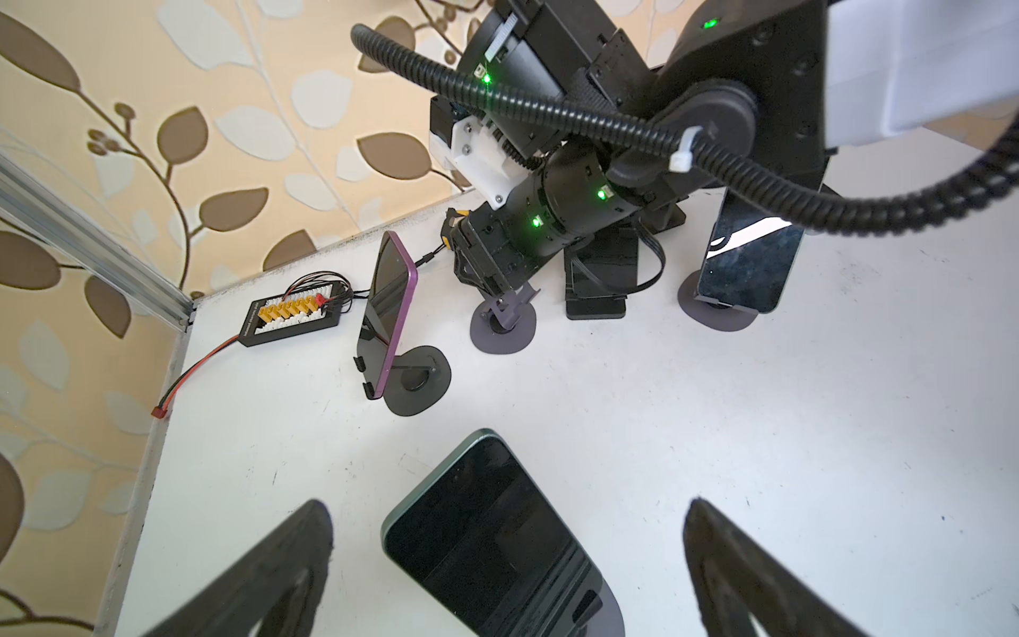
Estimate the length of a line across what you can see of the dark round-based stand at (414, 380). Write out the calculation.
True size ≈ 8.4 cm
Edge pixels: (382, 397), (448, 364)
Size in pixels = √((448 − 382)² + (397 − 364)²) = 74 px
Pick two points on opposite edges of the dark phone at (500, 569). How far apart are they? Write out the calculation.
True size ≈ 7.3 cm
Edge pixels: (447, 608), (563, 523)
Size in pixels = √((563 − 447)² + (608 − 523)²) = 144 px
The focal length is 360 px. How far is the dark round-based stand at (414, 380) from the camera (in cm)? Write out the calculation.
Depth = focal length × true size / size in pixels = 360 × 8.4 / 74 = 40.9 cm
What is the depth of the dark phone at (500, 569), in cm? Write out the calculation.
Depth = focal length × true size / size in pixels = 360 × 7.3 / 144 = 18.2 cm
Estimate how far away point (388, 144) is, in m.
0.557
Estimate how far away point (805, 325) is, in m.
0.375
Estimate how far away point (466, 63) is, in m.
0.181
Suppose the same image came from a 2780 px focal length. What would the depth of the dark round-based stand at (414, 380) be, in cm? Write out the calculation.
Depth = focal length × true size / size in pixels = 2780 × 8.4 / 74 = 315.6 cm
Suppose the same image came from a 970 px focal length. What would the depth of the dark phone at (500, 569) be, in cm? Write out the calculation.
Depth = focal length × true size / size in pixels = 970 × 7.3 / 144 = 49.2 cm
